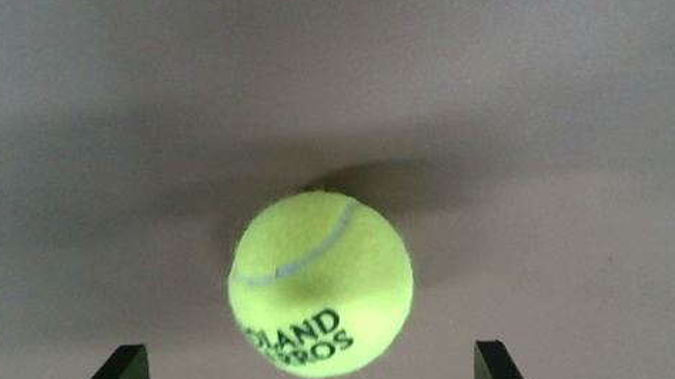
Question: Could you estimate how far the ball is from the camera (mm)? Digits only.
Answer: 180

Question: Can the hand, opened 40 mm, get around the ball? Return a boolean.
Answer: false

